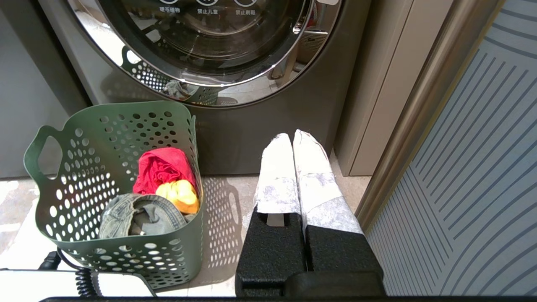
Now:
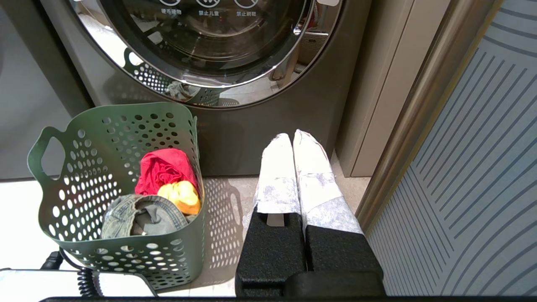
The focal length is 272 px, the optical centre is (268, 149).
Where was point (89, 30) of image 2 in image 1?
[86, 28]
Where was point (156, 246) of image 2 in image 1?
[154, 245]
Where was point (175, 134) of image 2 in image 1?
[174, 133]
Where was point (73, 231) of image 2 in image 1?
[70, 231]
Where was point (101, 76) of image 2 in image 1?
[99, 74]
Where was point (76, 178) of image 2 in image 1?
[73, 178]
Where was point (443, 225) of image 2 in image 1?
[443, 225]
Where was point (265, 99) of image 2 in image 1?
[264, 98]
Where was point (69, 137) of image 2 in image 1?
[66, 136]
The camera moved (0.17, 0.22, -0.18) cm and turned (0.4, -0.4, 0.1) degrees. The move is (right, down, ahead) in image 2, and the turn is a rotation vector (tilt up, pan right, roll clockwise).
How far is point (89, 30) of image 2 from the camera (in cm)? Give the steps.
Match in image 1: (86, 28)
Lens distortion: small
With the camera's turn undone = (86, 28) rotated by (-0.4, 0.4, -0.1) degrees = (89, 31)
Disparity in y = 31 − 30 = 1 px, too small to triangulate
Depth ≈ 53.8 cm
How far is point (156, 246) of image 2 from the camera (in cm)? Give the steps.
Match in image 1: (154, 245)
Lens distortion: small
With the camera's turn undone = (154, 245) rotated by (-0.4, 0.4, -0.1) degrees = (156, 247)
Disparity in y = 247 − 246 = 1 px, too small to triangulate
Depth ≈ 44.6 cm
